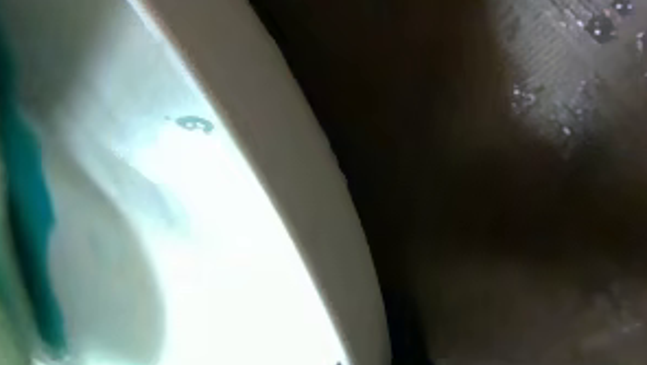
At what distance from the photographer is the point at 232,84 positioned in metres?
0.07

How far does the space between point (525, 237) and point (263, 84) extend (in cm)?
3.3

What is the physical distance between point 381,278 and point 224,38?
40mm

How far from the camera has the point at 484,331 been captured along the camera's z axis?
88 millimetres

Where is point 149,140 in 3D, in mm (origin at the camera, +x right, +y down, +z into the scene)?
(-24, -6, 101)

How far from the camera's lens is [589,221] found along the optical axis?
0.07 meters

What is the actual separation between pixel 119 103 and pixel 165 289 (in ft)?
0.10

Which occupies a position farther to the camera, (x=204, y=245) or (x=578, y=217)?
(x=204, y=245)

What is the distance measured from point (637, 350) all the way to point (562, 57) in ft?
0.12

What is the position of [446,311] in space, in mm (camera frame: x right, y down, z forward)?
(16, 16, 90)

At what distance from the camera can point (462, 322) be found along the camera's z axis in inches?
3.52

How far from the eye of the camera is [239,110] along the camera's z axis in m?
0.07

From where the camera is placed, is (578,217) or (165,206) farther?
(165,206)

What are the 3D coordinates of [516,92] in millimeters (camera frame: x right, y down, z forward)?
(19, -9, 68)

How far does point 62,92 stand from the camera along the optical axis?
0.11 metres

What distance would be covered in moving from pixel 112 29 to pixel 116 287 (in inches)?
1.85

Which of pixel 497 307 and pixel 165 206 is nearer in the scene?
pixel 497 307

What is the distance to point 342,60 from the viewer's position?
0.257 ft

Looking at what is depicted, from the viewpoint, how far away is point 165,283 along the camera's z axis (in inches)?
4.51

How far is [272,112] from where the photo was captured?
2.81 inches
